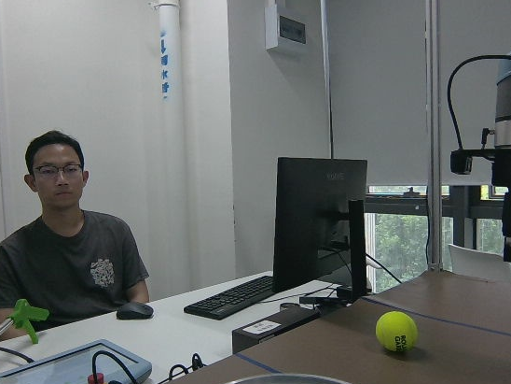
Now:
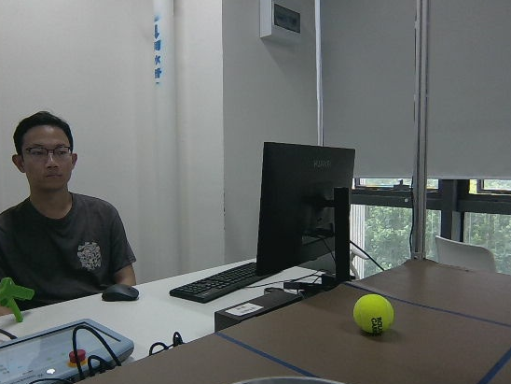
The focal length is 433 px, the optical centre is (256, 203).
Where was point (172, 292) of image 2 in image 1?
[186, 309]
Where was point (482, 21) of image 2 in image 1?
[489, 27]
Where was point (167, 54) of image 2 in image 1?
[174, 69]
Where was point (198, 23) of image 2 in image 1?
[204, 38]
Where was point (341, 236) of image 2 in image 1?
[357, 250]
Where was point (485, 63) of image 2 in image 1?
[493, 68]
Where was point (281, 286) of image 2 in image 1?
[296, 301]
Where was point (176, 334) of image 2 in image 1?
[195, 355]
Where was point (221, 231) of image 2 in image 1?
[232, 243]
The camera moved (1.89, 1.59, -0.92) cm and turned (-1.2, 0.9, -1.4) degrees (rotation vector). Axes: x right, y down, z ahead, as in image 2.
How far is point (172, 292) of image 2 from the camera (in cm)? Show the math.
In image 1: (186, 309)
Lens distortion: small
Without the rotation = (186, 309) rotated by (1.2, -0.9, 1.4) degrees = (177, 298)
Parallax in y = 298 - 292 = 6 px, too small to triangulate
Depth ≈ 130.6 cm
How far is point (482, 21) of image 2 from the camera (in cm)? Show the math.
In image 1: (489, 27)
Lens distortion: small
Without the rotation = (489, 27) rotated by (1.2, -0.9, 1.4) degrees = (487, 24)
Parallax in x = 487 - 482 = 5 px, too small to triangulate
Depth ≈ 231.3 cm
